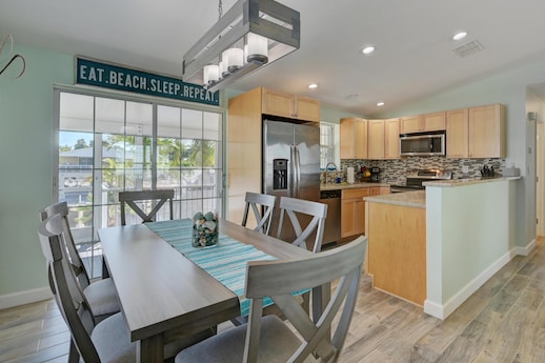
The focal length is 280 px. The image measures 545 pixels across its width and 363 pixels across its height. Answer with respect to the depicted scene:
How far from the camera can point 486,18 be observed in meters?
2.60

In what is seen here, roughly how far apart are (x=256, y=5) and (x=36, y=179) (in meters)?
2.64

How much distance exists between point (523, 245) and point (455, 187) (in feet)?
8.23

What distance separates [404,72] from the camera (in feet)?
12.2

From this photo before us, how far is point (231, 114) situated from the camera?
3.73m

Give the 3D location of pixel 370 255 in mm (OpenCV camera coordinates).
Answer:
(1048, 771, 2932)

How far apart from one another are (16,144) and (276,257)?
8.62 feet

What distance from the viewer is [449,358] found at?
6.05ft

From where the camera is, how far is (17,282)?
2.62 metres

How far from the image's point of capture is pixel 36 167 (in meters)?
2.62

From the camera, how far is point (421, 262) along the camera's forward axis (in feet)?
8.09

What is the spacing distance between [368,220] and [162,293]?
2.31 m

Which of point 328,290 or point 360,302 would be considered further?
point 360,302

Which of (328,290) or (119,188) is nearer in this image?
(328,290)

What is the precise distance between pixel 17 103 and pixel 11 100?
0.15ft

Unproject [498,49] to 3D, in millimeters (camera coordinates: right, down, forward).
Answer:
(2812, -1642, 3233)

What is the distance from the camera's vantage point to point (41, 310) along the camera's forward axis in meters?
2.54

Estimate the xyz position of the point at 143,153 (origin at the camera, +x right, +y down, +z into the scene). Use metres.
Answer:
(-1.47, -0.34, 3.20)

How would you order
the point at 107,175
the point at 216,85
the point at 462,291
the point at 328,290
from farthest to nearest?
the point at 107,175 > the point at 462,291 > the point at 216,85 > the point at 328,290

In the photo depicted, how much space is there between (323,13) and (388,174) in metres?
3.96

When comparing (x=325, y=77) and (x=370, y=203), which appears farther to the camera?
(x=325, y=77)

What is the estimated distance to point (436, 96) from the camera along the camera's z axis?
15.5 feet

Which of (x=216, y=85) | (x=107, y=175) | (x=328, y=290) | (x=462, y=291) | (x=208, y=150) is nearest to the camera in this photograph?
(x=328, y=290)
